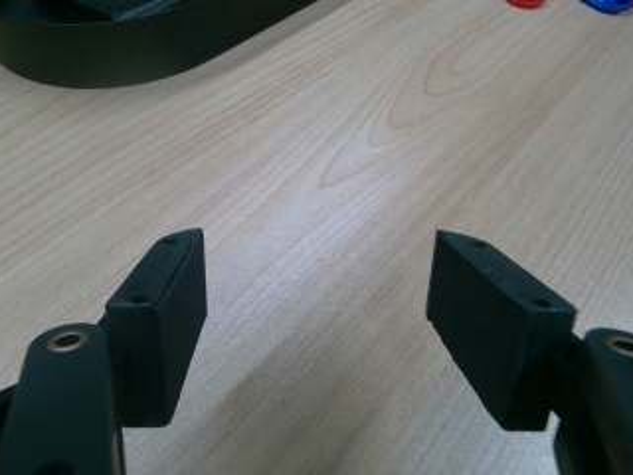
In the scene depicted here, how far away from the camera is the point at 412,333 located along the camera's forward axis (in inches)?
5.33

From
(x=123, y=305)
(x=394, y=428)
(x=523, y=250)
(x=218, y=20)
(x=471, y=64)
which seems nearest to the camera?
(x=123, y=305)

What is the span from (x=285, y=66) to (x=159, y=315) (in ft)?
0.568

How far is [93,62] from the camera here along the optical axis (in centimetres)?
18.1

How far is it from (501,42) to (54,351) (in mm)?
246

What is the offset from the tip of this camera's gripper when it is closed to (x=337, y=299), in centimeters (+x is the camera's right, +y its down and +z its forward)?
(0.7, 1.3, 2.6)

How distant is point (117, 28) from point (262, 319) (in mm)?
138

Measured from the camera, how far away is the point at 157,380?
0.070m

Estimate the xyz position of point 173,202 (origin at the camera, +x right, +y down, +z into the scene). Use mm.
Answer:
(-54, -13, 158)

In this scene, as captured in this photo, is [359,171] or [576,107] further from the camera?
[576,107]

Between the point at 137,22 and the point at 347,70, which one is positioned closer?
the point at 137,22

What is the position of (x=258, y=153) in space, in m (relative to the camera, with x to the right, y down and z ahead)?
(-0.024, -0.035, 0.176)

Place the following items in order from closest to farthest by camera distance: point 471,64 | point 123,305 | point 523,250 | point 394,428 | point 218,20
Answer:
point 123,305 < point 394,428 < point 523,250 < point 218,20 < point 471,64

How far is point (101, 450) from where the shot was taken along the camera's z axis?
45 millimetres

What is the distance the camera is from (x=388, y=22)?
0.779 feet

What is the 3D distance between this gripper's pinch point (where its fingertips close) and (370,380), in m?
0.040

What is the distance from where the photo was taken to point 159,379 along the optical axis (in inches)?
2.76

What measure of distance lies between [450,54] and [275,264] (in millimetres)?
150

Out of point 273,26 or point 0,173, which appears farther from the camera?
point 273,26

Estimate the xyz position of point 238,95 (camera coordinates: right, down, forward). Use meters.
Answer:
(-0.036, -0.065, 0.196)

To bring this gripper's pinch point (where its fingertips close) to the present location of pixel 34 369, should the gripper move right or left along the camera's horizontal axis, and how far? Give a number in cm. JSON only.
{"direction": "left", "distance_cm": 3.9}

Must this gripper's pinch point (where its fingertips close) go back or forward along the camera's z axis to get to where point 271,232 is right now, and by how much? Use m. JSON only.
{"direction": "forward", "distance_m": 0.040}

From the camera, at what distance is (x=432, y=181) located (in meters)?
0.172

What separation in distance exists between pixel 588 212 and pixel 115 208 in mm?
176

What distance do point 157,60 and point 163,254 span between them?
0.142 m

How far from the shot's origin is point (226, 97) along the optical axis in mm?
195

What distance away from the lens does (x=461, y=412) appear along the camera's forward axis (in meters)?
0.123
